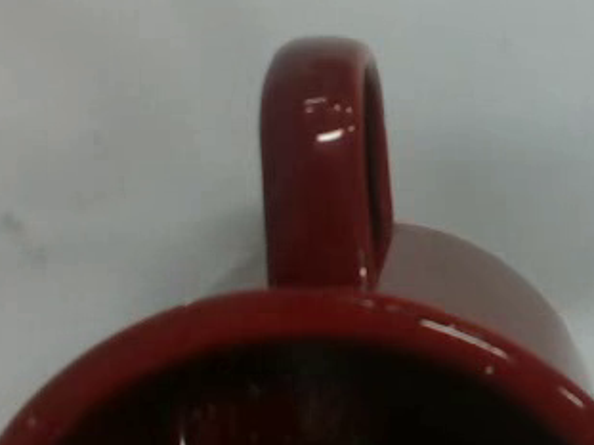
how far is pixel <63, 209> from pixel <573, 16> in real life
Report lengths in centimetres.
That's roughly 12 centimeters.

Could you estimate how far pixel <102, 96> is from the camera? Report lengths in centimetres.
Its depth is about 26 centimeters.

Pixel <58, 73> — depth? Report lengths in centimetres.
Roughly 26 centimeters.

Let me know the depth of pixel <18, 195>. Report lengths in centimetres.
The camera is 27 centimeters from pixel <18, 195>.

